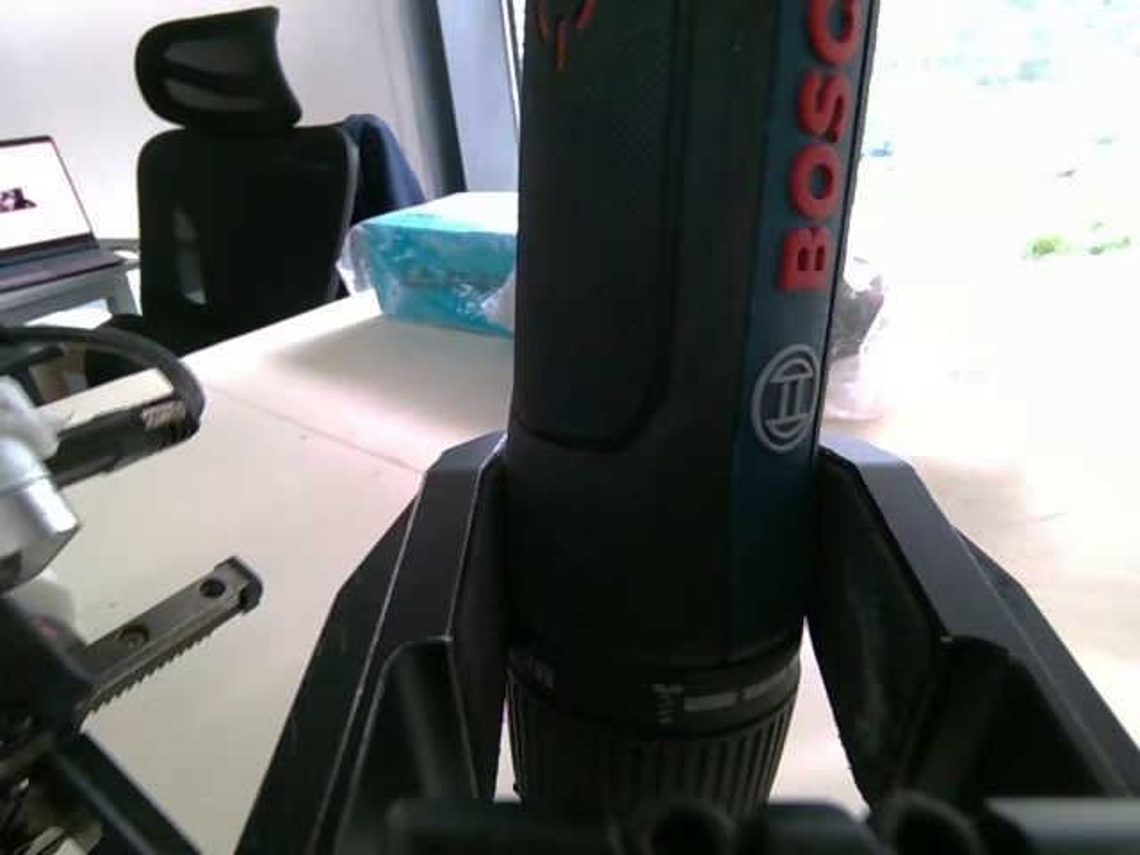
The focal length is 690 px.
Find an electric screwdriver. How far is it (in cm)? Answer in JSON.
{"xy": [690, 152], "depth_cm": 6.0}
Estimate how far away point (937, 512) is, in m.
0.068
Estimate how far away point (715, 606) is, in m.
0.072
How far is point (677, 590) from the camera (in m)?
0.071
